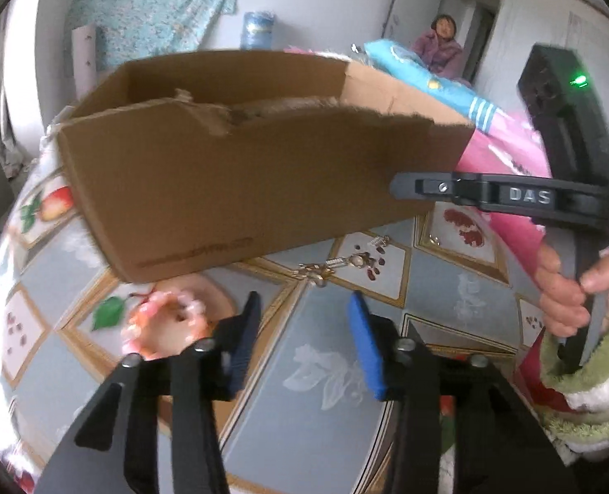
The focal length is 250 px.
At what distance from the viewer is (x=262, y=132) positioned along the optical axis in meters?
0.106

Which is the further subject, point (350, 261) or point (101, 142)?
point (350, 261)

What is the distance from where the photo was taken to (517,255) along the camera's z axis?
28.0 cm

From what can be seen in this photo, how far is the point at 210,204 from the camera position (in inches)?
4.93

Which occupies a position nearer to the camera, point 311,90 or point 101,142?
point 101,142

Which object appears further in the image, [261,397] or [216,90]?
[216,90]

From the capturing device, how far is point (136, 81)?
19.0 cm

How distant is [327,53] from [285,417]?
3.240 ft

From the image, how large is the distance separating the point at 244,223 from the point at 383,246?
0.123 meters

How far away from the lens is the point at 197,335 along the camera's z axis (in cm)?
13.0

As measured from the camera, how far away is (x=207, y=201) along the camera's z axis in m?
0.123

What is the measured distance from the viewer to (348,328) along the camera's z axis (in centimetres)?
15.7

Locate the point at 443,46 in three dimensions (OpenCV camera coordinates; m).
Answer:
(1.065, -1.516, 1.247)

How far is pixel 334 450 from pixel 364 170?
0.172 m

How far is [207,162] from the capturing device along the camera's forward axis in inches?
4.14

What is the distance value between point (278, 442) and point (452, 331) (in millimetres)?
147

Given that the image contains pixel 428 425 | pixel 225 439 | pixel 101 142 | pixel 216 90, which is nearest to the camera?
pixel 428 425

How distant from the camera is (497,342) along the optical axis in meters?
0.162

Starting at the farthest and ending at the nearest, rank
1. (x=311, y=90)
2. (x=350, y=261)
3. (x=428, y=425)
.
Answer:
(x=311, y=90)
(x=350, y=261)
(x=428, y=425)

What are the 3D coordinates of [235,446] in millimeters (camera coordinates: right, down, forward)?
(-35, 103, 97)

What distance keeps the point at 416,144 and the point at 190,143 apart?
0.149 meters

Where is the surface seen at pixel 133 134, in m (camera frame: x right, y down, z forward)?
(-0.068, -0.044, 0.076)
